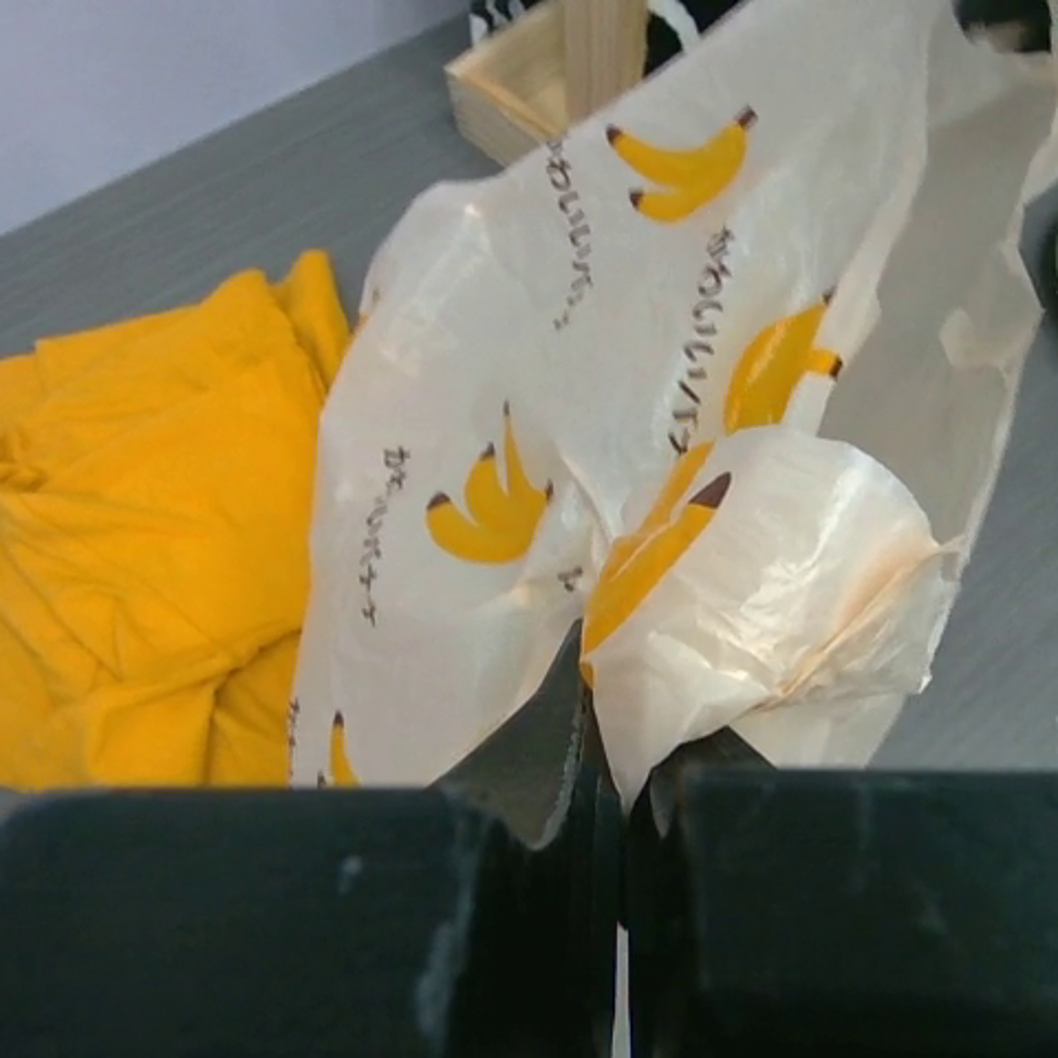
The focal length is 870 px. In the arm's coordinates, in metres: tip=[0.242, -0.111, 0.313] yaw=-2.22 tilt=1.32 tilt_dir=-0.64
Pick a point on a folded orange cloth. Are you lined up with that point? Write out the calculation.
Folded orange cloth: at (128, 508)
Where the gripper would land if lowered vertically: (633, 835)
Offset right in the image ~ -0.279 m
Offset up in the image ~ 0.171 m
Image right, in the arm's axes = (cos(yaw), sin(yaw)) = (cos(-2.22), sin(-2.22)) = (-0.605, -0.797)
Image up, in the arm's axes = (-sin(yaw), cos(yaw)) = (0.797, -0.605)
Move = offset right * image right + offset up * image up = -0.279 * (-0.605, -0.797) + 0.171 * (0.797, -0.605) = (0.305, 0.119) m
Target = tip + move = (0.242, -0.111) + (0.305, 0.119) = (0.547, 0.008) m
Length of the move = sqrt(0.305**2 + 0.119**2) = 0.327 m
Lined up (within 0.02 m)? 0.327 >= 0.02, so no
